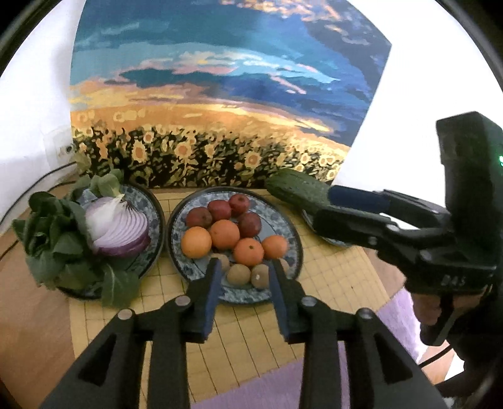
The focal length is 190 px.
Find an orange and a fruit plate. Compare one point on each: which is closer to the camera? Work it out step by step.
Orange: at (196, 240), depth ≈ 19.6 cm
Fruit plate: at (275, 222), depth ≈ 28.3 cm
Depths: 19.6 < 28.3
Answer: orange
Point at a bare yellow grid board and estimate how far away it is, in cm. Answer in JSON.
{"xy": [245, 345], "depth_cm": 16.6}
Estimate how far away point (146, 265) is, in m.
0.18
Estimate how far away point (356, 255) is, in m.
0.30
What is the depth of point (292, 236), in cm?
26.6
